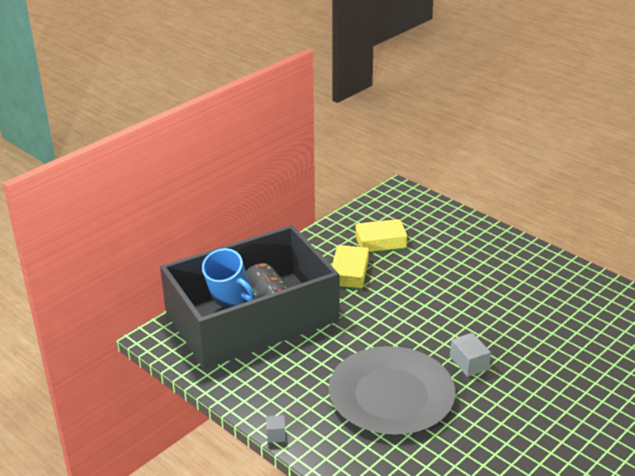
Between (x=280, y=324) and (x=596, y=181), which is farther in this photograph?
(x=596, y=181)

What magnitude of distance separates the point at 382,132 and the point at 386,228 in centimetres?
205.1

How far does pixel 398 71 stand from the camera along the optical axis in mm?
4716

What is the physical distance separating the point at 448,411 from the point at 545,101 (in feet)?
9.657

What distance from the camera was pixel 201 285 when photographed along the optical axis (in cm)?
203.0

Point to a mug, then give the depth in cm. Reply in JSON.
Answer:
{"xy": [224, 270], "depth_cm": 198.9}

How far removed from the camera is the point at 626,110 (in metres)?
4.359

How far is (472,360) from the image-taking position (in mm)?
1845

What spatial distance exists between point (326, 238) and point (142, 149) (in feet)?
1.521

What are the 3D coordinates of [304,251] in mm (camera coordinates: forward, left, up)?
(2041, 27, -27)

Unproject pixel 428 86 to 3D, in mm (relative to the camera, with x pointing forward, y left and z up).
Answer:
(4579, -516, 709)

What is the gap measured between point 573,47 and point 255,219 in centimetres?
287.4

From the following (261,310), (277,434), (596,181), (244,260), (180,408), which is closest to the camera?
(277,434)

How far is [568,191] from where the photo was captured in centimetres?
381.0

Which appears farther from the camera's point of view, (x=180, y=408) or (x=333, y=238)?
(x=180, y=408)

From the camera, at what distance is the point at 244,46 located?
4970mm

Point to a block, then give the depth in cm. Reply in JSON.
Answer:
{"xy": [275, 428], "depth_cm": 171.5}

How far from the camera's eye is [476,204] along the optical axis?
3.741m

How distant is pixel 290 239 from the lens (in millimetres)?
2089
